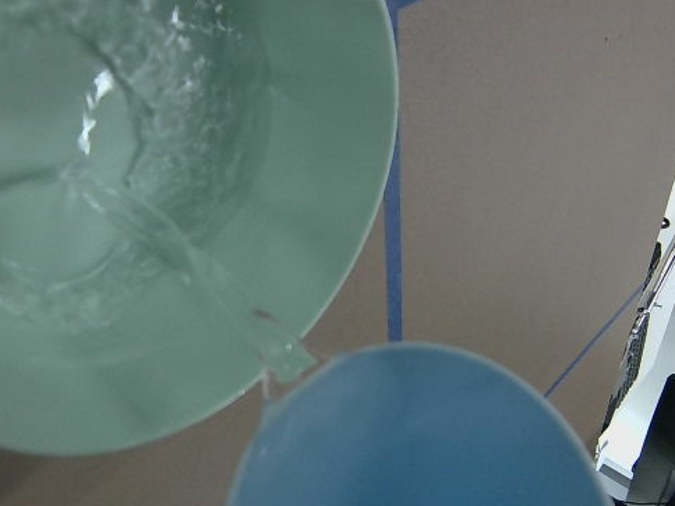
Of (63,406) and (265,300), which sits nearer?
(63,406)

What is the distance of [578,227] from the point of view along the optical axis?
1.449 feet

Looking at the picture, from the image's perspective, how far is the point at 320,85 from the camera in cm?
16.8

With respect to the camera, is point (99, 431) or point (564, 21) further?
point (564, 21)

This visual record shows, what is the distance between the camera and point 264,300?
17.7 centimetres

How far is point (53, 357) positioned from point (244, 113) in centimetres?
8.0

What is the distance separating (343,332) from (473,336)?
13.3cm

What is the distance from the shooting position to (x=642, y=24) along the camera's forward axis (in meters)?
0.38

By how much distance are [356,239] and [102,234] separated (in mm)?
66

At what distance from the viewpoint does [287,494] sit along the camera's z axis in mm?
161

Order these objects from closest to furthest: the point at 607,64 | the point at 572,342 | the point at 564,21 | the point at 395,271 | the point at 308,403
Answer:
the point at 308,403 < the point at 395,271 < the point at 564,21 < the point at 607,64 < the point at 572,342

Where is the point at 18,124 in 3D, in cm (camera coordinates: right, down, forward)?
(-6.9, -2.8, 14.1)

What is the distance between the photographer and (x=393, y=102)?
0.16 metres

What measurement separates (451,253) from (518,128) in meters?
0.07

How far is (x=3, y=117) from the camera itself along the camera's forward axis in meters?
0.14

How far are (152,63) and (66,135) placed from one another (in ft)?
0.09

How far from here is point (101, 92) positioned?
15.1 centimetres

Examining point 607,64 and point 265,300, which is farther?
point 607,64

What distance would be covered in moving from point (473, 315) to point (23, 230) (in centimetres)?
26.9

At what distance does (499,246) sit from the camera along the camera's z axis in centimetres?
35.9

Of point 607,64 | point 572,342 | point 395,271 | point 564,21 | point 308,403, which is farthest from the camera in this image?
point 572,342

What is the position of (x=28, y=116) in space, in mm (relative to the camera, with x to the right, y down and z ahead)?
(-67, -30, 141)

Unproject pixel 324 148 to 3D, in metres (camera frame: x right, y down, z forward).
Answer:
(-0.004, -0.029, 0.175)
